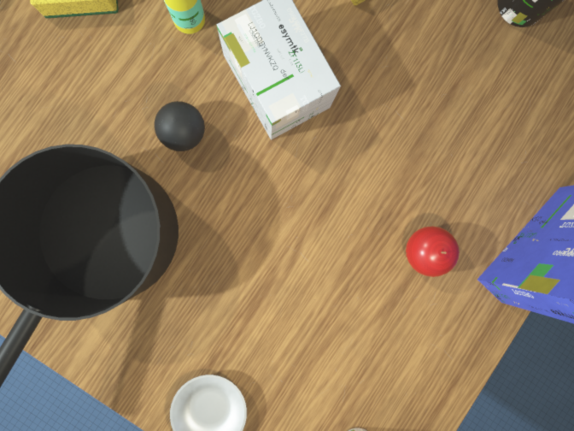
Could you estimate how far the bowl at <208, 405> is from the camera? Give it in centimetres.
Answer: It's roughly 57.2 cm from the lens.
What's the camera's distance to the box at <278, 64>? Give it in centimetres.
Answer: Somewhere near 51.0 cm.
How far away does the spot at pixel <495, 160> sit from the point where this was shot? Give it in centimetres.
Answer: Depth: 61.3 cm.
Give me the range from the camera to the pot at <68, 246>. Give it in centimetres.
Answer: That's 57.2 cm.
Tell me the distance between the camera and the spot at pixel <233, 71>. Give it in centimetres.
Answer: That's 58.9 cm.
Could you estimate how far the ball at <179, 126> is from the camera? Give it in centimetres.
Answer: About 52.6 cm from the camera.
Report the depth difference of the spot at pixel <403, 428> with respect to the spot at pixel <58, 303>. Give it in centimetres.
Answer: Depth difference is 8.0 cm.
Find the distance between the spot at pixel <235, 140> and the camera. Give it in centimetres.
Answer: The depth is 59.4 cm.
